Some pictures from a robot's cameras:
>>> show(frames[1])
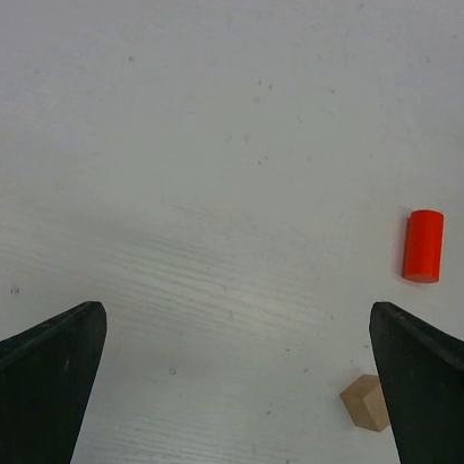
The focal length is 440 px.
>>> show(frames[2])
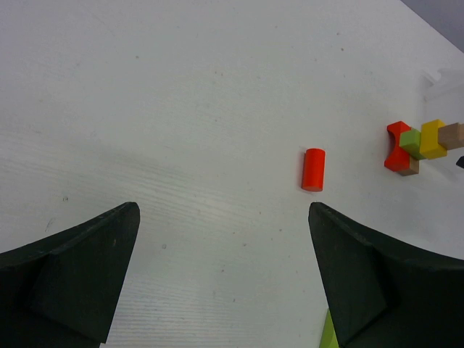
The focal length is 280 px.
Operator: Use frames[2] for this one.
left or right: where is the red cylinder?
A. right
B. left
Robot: A.
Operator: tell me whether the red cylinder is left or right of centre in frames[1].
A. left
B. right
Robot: B.
